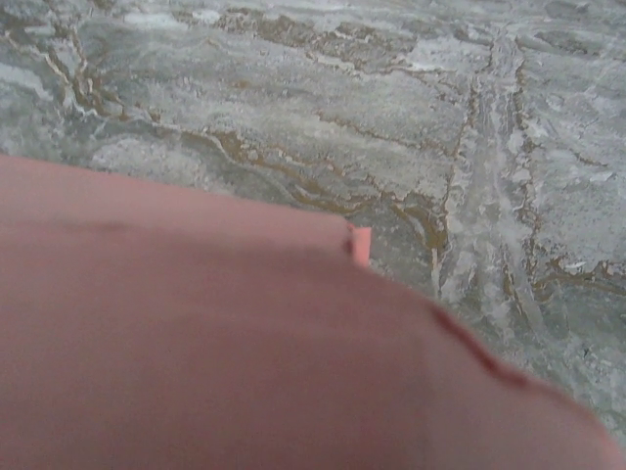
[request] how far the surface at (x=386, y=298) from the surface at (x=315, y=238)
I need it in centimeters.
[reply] 3.8 centimeters.
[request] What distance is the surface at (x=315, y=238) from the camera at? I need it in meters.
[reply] 0.160 meters.
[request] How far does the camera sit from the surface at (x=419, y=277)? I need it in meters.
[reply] 0.159 meters.
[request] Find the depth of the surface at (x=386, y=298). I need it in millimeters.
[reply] 149 millimeters.
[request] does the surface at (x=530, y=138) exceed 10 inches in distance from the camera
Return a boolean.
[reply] False
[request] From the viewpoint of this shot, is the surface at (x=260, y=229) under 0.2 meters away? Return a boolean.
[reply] True
